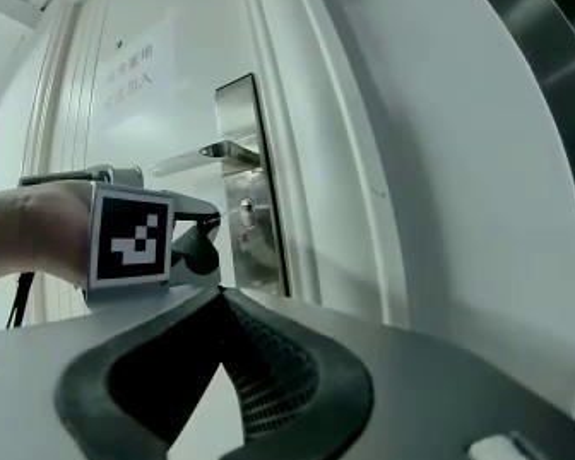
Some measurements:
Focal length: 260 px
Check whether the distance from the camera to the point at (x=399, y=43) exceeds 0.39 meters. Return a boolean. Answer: False
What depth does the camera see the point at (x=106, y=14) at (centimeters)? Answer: 51.8 centimeters
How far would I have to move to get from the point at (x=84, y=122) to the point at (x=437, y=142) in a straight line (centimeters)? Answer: 77.2 centimeters
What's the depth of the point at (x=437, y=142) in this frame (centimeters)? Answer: 23.2 centimeters
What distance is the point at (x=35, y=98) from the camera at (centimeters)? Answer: 57.1 centimeters
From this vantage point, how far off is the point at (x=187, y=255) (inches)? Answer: 7.3 inches
